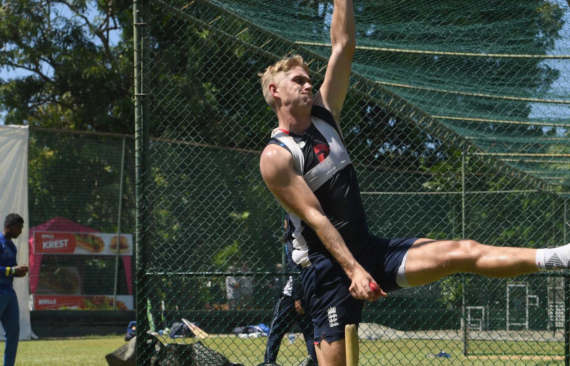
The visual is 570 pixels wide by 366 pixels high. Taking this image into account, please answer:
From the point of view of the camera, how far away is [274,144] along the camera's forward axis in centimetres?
390

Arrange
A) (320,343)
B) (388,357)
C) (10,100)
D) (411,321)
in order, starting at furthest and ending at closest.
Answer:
(10,100), (411,321), (388,357), (320,343)

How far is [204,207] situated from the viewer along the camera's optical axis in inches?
605

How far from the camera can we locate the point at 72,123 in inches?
938

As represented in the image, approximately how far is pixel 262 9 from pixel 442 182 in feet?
27.8

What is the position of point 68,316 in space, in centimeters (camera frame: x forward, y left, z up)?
(1706, 429, -266)

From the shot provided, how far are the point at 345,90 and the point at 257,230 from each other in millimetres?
11689

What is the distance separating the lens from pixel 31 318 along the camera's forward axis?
16888mm

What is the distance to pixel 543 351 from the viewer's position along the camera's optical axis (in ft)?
44.1

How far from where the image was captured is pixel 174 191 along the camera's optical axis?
15.6 metres

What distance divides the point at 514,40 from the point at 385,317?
8433 mm

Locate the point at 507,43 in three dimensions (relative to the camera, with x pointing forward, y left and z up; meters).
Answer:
(8.00, -2.11, 1.33)

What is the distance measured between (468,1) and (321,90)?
10.9 ft

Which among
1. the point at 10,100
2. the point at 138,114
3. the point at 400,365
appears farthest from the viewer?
the point at 10,100

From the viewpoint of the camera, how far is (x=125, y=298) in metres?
17.6

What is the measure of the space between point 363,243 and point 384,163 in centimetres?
1378

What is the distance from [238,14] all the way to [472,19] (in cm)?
209

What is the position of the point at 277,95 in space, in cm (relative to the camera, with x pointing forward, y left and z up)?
(411, 3, 42)

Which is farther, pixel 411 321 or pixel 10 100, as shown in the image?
pixel 10 100

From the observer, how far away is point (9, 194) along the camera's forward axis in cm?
1679

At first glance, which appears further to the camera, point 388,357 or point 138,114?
point 388,357

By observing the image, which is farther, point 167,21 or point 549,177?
point 167,21

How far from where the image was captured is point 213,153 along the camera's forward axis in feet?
51.4
